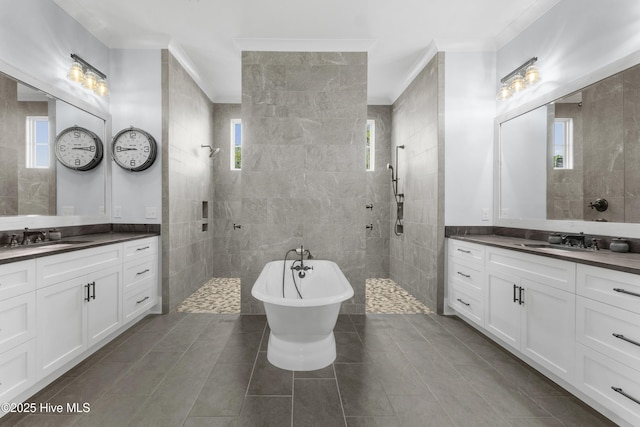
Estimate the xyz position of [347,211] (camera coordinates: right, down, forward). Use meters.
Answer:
(0.31, -0.02, 3.23)

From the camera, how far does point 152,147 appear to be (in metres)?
3.09

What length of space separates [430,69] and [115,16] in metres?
3.35

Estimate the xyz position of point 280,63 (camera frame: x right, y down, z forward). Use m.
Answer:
(-0.44, -1.67, 3.20)

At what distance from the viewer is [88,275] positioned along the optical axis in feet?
7.13

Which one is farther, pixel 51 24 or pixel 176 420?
pixel 51 24

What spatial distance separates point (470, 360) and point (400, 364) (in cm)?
57

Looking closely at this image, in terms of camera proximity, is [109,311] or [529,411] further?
[109,311]

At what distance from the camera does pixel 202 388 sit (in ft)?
6.04

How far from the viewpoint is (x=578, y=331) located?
1693mm

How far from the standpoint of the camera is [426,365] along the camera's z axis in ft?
7.01

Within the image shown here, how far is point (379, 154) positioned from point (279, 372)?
3.78 m

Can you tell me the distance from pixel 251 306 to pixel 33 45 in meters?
2.96

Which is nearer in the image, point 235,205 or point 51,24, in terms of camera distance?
point 51,24

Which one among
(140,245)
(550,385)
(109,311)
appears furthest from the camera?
(140,245)

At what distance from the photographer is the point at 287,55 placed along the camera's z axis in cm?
320

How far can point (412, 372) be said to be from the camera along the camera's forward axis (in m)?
2.04

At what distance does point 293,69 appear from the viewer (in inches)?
126

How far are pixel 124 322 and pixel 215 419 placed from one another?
1.57 meters

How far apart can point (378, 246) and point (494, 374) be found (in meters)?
2.85

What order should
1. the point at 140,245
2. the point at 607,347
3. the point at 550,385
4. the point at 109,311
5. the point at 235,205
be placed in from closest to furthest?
1. the point at 607,347
2. the point at 550,385
3. the point at 109,311
4. the point at 140,245
5. the point at 235,205

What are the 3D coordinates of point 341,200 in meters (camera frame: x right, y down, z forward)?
(0.24, -0.15, 3.23)

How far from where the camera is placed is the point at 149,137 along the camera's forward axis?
3.11 m
